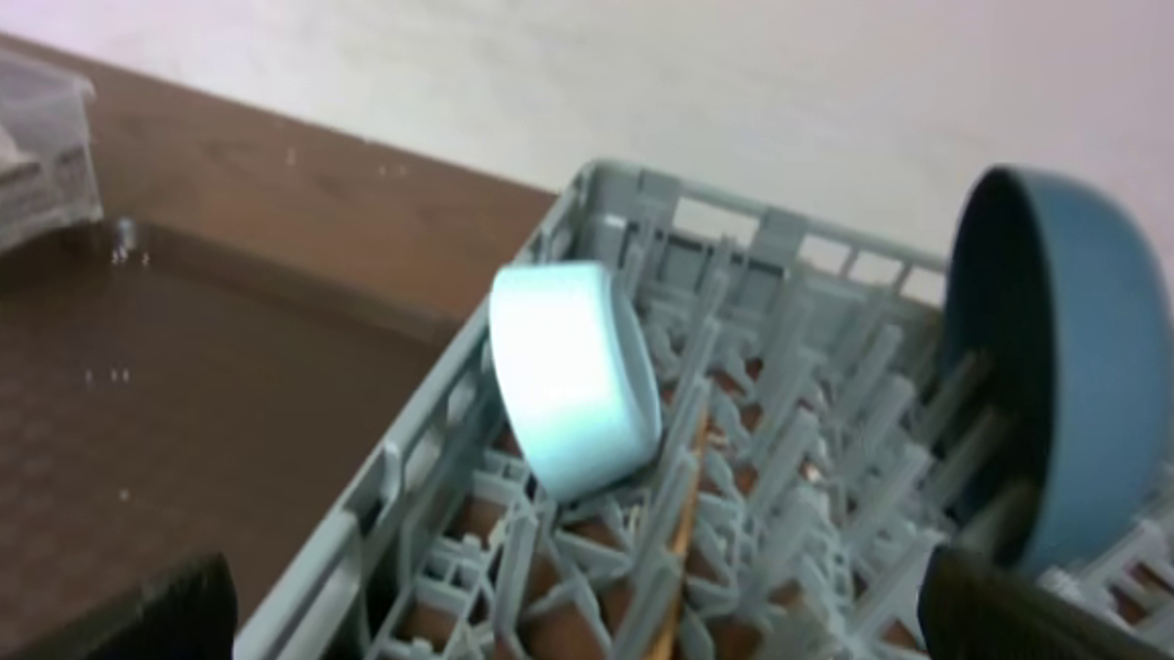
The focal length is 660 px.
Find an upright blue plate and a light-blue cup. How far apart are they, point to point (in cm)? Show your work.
Upright blue plate: pixel (1059, 356), depth ~ 24.1 cm
Light-blue cup: pixel (575, 376), depth ~ 27.1 cm
Difference across the image ~ 17.9 cm
Depth difference = 27.1 - 24.1 = 3.0 cm
Distance = sqrt(difference across the image**2 + depth difference**2) = sqrt(17.9**2 + 3.0**2) = 18.1 cm
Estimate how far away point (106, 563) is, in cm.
28.0
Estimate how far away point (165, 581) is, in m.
0.078
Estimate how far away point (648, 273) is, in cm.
51.1
